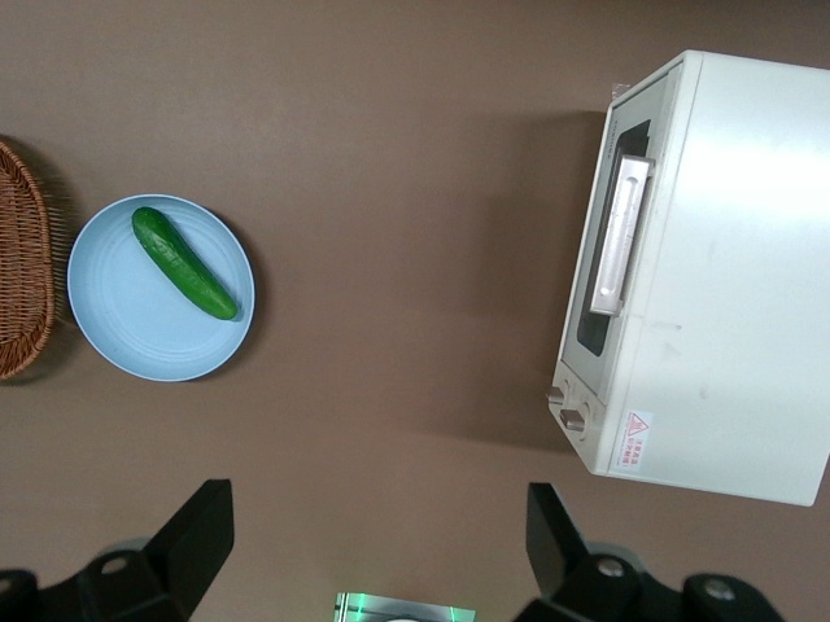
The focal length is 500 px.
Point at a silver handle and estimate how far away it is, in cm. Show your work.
Pixel: (606, 298)
Opposite edges: (603, 314), (637, 157)
Apparent size = √((637 − 603)² + (314 − 157)²) = 161 px
Real size ≈ 13.3 cm
Distance from the camera = focal length × real size ÷ apparent size = 500 × 13.3 ÷ 161 = 41.3 cm
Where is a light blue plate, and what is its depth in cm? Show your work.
Pixel: (134, 316)
Opposite edges: (160, 195), (160, 380)
Apparent size = 380 − 195 = 185 px
Real size ≈ 22.5 cm
Distance from the camera = focal length × real size ÷ apparent size = 500 × 22.5 ÷ 185 = 60.8 cm
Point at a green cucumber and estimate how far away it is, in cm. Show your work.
Pixel: (157, 233)
Opposite edges: (136, 209), (225, 319)
Apparent size = √((225 − 136)² + (319 − 209)²) = 141 px
Real size ≈ 15.9 cm
Distance from the camera = focal length × real size ÷ apparent size = 500 × 15.9 ÷ 141 = 56.4 cm
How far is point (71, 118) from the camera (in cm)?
58.4
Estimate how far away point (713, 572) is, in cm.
68.0
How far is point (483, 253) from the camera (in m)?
0.611
